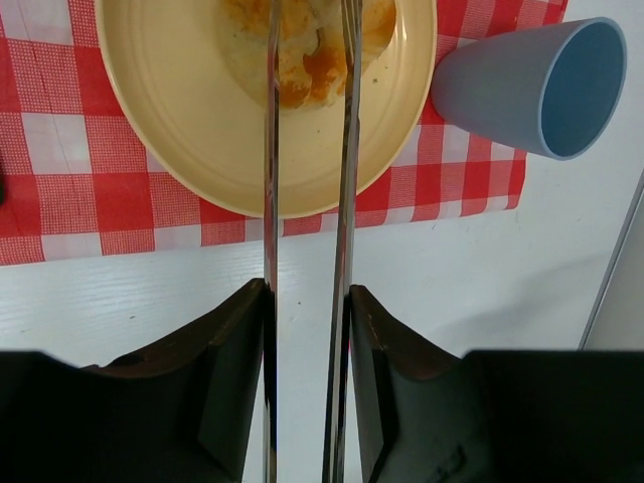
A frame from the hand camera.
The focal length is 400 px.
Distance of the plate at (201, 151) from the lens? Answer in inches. 9.0 inches
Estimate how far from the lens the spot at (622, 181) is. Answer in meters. 0.487 meters
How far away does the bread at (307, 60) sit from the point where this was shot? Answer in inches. 8.8 inches
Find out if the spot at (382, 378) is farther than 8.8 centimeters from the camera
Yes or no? no
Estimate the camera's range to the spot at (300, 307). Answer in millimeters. 325 millimeters
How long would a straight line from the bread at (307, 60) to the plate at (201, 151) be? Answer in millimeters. 79 millimeters
